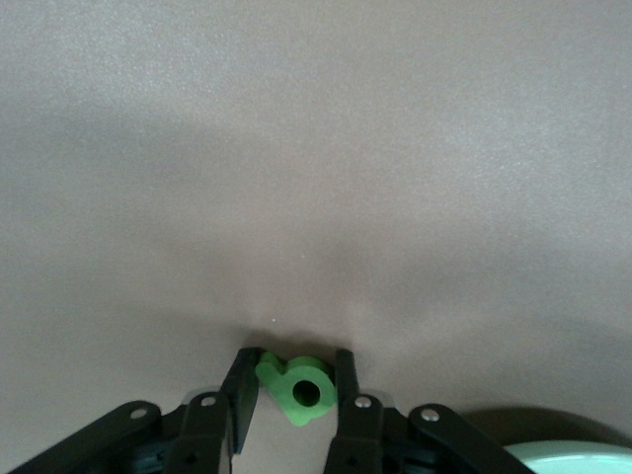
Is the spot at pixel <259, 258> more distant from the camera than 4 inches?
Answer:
Yes
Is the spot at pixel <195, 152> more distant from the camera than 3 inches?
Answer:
Yes
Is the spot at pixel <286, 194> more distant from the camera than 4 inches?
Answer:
Yes
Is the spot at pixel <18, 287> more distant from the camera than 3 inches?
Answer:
Yes
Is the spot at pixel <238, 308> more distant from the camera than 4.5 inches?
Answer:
Yes
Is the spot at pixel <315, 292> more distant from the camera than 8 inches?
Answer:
No
